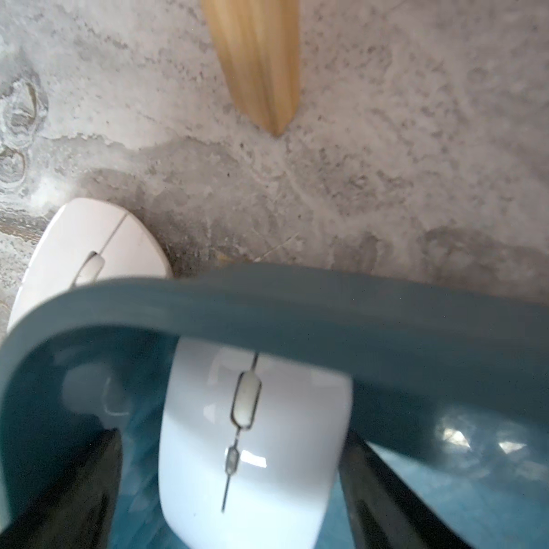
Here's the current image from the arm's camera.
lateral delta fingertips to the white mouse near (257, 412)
right 6 millimetres
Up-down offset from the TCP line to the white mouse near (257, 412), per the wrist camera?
up 27 millimetres
